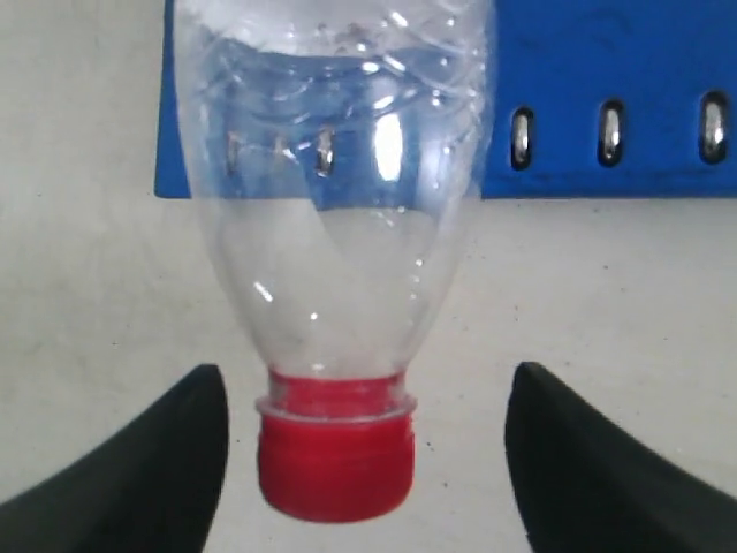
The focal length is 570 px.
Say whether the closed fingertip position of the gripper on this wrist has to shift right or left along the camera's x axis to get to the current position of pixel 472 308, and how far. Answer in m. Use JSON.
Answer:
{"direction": "right", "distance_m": 0.031}

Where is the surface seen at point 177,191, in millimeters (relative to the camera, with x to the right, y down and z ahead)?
(-63, -21, 189)

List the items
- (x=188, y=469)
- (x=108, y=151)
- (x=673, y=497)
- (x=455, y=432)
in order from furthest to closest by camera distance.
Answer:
(x=108, y=151), (x=455, y=432), (x=188, y=469), (x=673, y=497)

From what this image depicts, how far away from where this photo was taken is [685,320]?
13.9 cm

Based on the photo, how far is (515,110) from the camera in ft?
0.441

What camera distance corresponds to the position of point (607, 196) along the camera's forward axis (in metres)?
0.132

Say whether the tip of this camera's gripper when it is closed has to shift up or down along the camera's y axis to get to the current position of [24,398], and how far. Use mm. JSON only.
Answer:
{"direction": "down", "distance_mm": 37}

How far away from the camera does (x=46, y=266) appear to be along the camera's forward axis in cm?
25.9

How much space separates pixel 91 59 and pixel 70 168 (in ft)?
0.154

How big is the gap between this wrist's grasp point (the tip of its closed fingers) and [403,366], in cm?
5.6

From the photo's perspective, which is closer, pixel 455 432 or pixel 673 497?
pixel 673 497

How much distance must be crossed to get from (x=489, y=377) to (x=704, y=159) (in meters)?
0.079

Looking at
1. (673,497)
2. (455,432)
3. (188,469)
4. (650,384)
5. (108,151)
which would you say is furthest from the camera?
(108,151)

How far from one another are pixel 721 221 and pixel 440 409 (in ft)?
0.294

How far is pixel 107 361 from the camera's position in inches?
9.52

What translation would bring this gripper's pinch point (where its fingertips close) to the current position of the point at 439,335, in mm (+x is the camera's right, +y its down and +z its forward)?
(22, -7, 50)

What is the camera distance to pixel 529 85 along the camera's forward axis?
133 mm

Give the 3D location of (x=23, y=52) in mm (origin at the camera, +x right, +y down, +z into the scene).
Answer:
(-155, -91, 259)

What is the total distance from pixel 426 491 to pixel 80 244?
0.579 feet

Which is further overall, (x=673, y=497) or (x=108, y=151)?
(x=108, y=151)

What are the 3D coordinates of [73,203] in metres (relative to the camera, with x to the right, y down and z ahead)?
(-0.127, -0.022, 0.247)

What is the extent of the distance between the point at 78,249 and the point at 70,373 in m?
0.056

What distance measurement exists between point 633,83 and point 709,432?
0.279 feet

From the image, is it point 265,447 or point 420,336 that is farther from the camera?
point 420,336

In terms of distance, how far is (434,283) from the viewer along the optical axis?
0.169 metres

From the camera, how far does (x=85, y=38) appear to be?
0.238m

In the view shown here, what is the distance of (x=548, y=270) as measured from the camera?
154 mm
